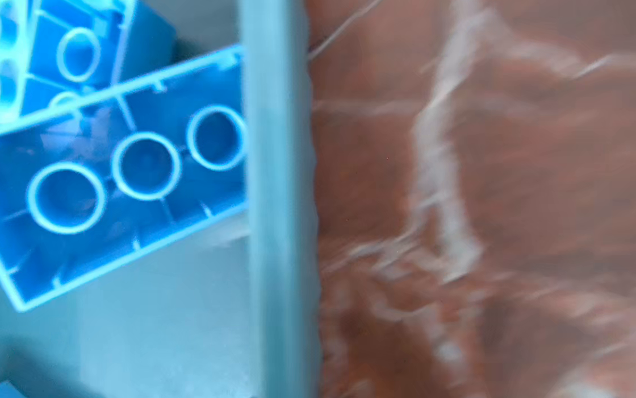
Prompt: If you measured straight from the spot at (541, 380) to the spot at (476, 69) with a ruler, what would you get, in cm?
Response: 7.3 cm

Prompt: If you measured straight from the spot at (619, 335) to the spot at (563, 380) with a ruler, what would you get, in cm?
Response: 1.6 cm

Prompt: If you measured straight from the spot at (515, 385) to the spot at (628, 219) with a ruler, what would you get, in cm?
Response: 4.5 cm

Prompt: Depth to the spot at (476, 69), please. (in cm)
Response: 9.9 cm

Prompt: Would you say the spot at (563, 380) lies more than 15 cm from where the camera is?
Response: no

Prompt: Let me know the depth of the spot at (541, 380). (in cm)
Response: 9.7 cm

